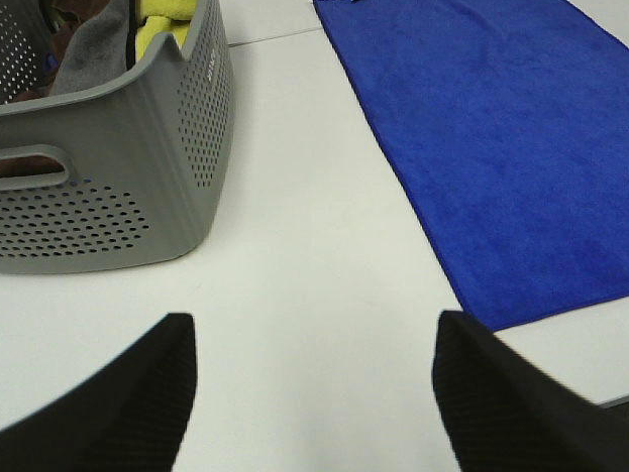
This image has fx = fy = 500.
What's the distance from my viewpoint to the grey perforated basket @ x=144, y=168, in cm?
approx. 36 cm
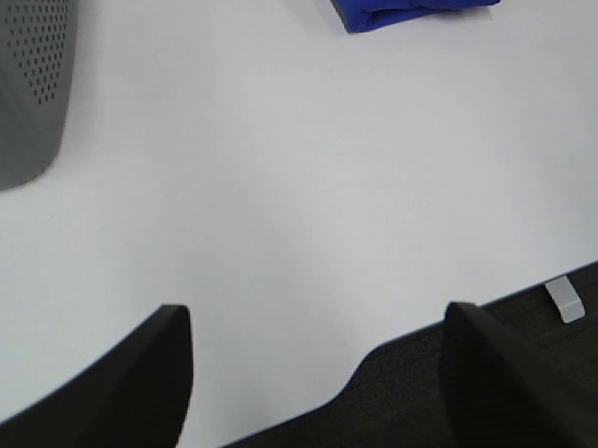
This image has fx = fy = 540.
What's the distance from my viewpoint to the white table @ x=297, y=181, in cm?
approx. 46 cm
